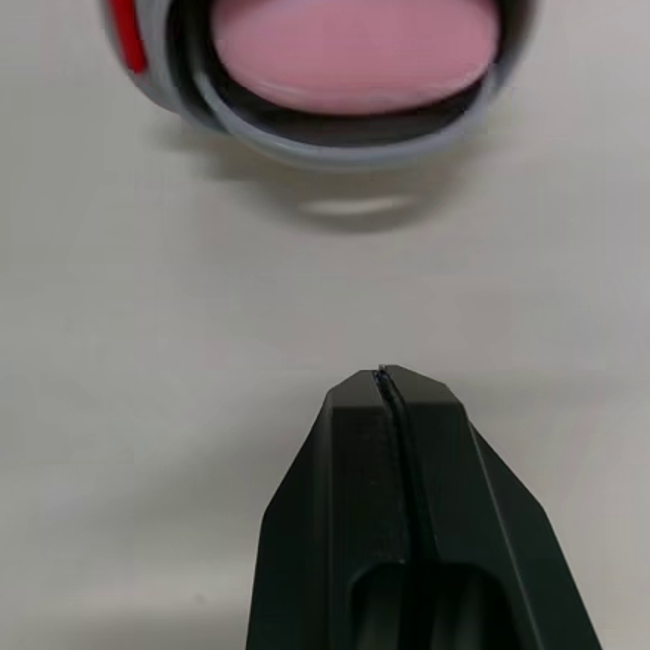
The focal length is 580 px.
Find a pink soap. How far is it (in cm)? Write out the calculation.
Position in the image: (314, 52)
Endpoints: (218, 53), (494, 53)
Span in the image = 494 - 218 = 276 px
Real span ≈ 4.3 cm
Distance from the camera = focal length * real span / span in the image = 580 * 4.3 / 276 = 9.0 cm
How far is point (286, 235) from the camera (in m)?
0.114
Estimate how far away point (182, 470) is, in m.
0.098
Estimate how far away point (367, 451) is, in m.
0.068
